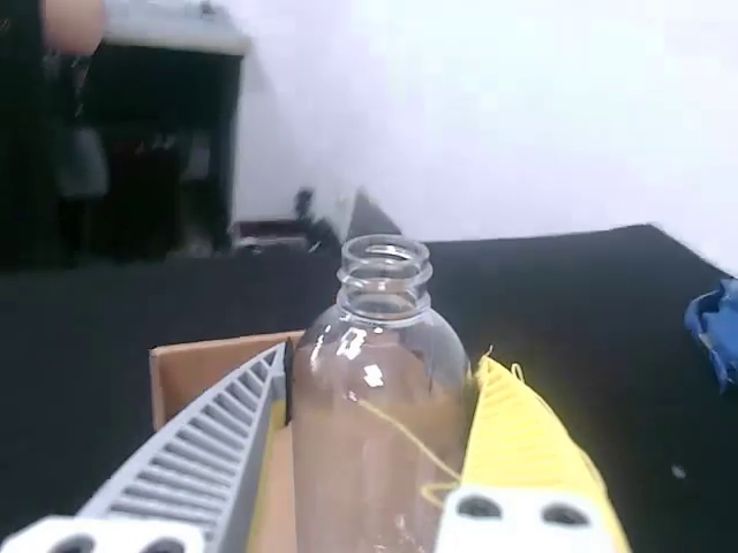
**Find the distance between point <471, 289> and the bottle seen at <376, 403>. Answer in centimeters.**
I get 42.6 cm.

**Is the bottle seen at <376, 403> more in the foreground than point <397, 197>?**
yes

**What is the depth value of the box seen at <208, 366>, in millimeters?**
Its depth is about 300 mm.

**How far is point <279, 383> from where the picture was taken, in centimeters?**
Somewhere near 11.7 cm.

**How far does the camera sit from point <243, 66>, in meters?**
Its depth is about 1.500 m.

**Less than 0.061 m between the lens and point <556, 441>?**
no

